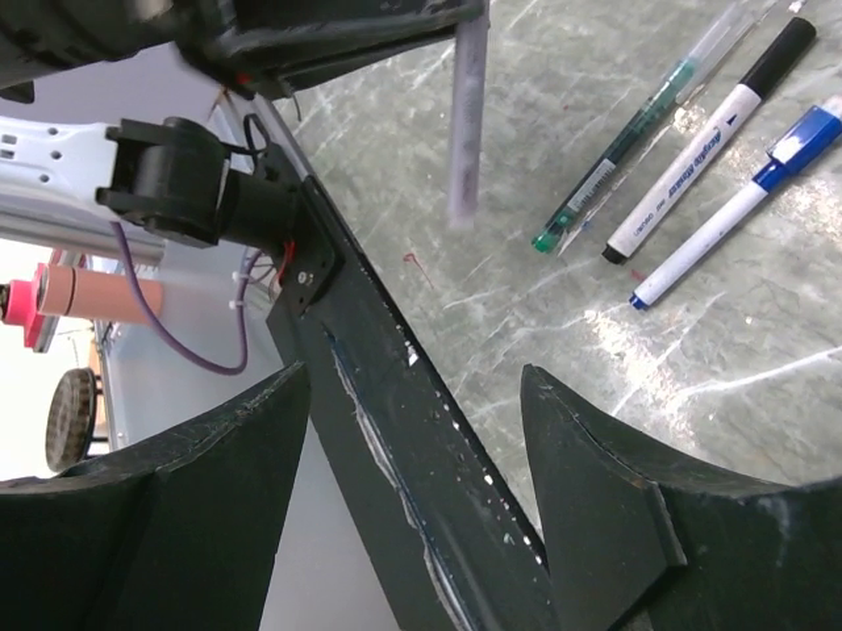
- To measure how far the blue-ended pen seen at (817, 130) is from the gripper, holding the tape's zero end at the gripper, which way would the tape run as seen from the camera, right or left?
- right
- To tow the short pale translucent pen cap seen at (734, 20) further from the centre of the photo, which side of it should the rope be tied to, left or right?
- right
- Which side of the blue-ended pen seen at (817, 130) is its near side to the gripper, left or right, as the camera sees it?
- left
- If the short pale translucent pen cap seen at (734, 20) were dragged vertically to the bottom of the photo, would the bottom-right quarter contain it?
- yes
